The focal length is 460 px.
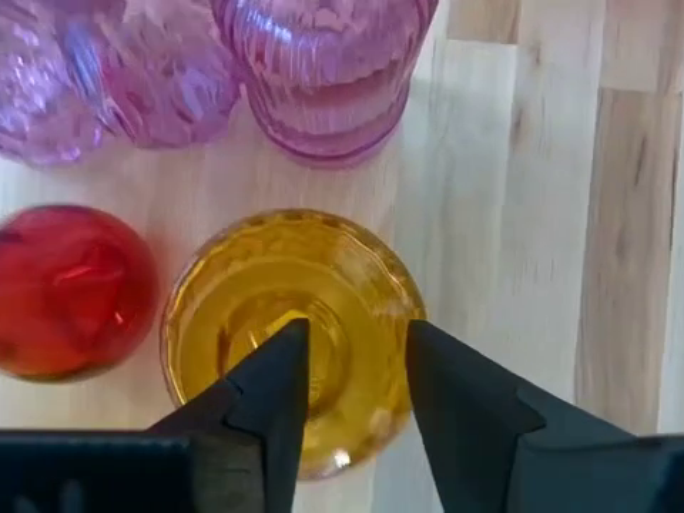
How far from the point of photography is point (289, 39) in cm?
11.0

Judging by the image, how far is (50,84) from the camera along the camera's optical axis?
15.7 centimetres

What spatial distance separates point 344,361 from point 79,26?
113mm

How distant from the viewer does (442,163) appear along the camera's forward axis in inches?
9.63

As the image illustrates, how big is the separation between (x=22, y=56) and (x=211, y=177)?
0.257 ft

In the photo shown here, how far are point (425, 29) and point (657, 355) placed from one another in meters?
0.214

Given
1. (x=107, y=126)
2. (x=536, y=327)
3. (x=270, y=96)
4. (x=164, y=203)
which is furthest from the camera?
(x=536, y=327)

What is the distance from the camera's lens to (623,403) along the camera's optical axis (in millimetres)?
239

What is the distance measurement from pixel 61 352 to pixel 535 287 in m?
0.214

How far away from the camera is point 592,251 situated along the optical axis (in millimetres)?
243

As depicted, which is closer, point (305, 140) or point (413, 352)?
point (413, 352)

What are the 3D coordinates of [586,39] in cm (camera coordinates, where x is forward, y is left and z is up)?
(24.9, -12.9, 11.5)

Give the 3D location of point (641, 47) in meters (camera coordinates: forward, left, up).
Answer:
(0.248, -0.158, 0.110)

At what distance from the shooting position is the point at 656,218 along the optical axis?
244 millimetres

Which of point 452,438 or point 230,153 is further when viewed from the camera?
point 230,153

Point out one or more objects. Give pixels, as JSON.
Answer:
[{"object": "round red glass vase", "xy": [50, 291]}, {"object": "ribbed pink glass vases", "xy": [319, 71]}]

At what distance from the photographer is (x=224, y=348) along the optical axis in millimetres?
112

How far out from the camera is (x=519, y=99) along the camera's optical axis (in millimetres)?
247
